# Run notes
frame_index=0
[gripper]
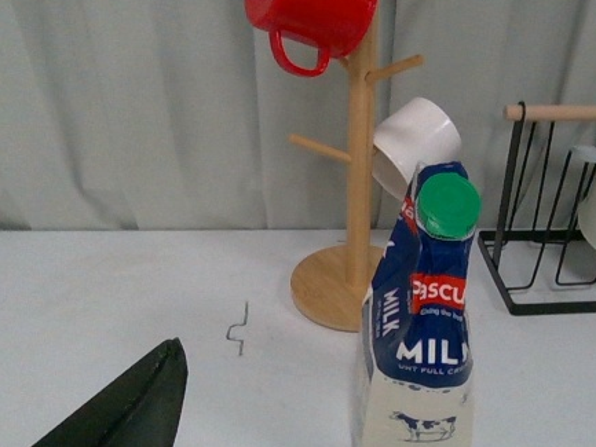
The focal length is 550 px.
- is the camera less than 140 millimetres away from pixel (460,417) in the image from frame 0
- Nope.
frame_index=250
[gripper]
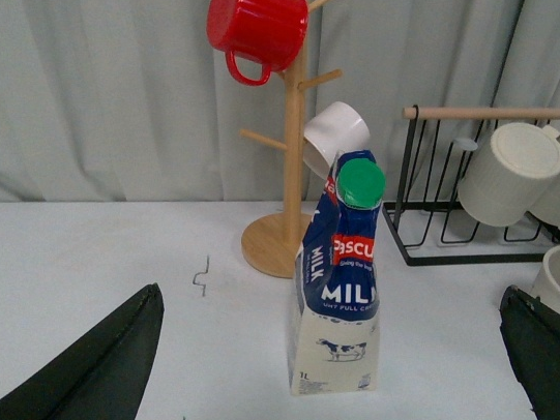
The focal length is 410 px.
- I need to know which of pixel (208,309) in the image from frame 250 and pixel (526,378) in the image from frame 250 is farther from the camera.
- Pixel (208,309) in the image from frame 250.
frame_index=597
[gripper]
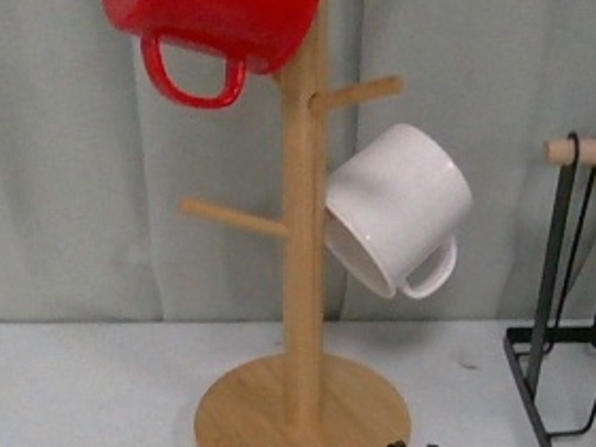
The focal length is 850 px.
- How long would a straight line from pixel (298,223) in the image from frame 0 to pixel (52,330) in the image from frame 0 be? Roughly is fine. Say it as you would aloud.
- Two hundred sixty-seven millimetres.
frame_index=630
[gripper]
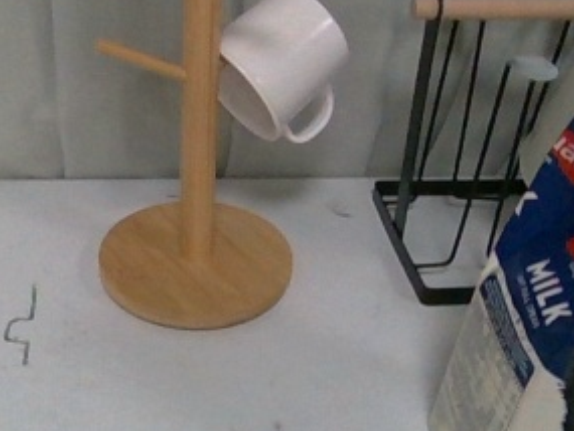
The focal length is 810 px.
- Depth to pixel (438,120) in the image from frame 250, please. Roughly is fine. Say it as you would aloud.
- Five hundred seventeen millimetres.
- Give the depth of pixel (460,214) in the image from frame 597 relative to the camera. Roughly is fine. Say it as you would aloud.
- Four hundred fifty-one millimetres.
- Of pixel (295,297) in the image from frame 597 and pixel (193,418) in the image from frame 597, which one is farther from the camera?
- Pixel (193,418) in the image from frame 597.
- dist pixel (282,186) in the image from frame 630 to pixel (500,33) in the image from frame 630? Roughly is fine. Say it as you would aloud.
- One hundred ninety-three millimetres.
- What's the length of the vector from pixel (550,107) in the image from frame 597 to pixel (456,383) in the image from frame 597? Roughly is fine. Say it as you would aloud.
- One hundred eighty-two millimetres.
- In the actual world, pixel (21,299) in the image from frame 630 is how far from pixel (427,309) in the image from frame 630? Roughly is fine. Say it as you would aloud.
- Two hundred fifty-six millimetres.
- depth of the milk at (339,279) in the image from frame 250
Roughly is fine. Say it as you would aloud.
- Two hundred seventy millimetres.
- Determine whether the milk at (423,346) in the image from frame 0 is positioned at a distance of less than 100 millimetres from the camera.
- Nope.
